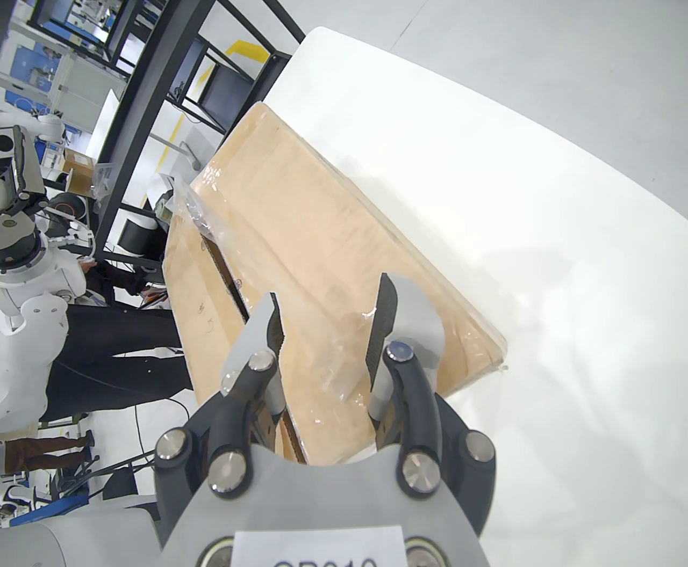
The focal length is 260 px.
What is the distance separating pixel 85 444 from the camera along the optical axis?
2277 millimetres

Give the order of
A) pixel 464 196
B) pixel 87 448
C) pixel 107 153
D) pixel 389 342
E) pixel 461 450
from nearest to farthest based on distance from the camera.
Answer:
pixel 461 450
pixel 389 342
pixel 464 196
pixel 107 153
pixel 87 448

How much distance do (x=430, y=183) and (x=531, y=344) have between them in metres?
0.200

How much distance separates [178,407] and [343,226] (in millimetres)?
1952

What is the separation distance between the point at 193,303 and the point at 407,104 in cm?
36.2

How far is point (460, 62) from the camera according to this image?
855 mm

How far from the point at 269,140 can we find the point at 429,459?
24.9 cm

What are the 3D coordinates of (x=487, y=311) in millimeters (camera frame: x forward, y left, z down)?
(254, -149, 27)

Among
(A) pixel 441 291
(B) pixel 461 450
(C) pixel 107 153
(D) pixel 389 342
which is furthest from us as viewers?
(C) pixel 107 153

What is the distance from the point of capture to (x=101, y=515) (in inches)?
17.64

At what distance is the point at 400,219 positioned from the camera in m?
0.319

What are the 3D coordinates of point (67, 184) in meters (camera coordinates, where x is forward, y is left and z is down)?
(0.728, 0.809, -0.306)

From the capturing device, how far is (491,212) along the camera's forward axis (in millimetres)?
262

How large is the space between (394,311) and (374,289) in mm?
58

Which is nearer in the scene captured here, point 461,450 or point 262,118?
point 461,450

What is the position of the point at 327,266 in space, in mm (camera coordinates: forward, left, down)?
(171, 7, -11)

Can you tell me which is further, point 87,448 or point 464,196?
point 87,448

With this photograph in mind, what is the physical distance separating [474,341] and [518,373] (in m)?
0.164

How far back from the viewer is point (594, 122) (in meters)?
0.635

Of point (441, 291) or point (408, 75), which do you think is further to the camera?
point (408, 75)

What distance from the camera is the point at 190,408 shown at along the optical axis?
1.559 m

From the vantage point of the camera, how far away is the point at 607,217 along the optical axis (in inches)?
8.14

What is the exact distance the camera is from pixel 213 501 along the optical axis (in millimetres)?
58
